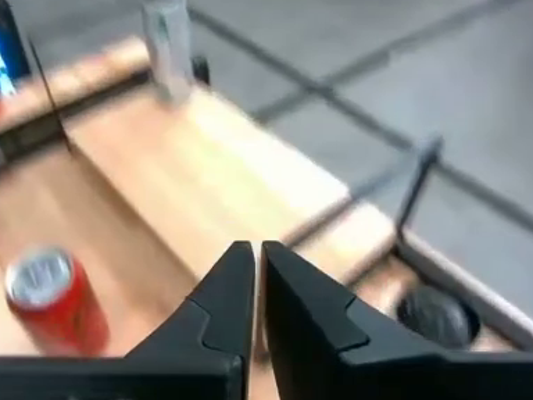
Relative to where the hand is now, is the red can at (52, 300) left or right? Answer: Left, that's it.
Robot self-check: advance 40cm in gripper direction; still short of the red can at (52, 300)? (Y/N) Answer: N.
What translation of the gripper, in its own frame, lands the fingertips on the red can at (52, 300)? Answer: Move 14.2cm to the left, 14.9cm down and 20.0cm forward.
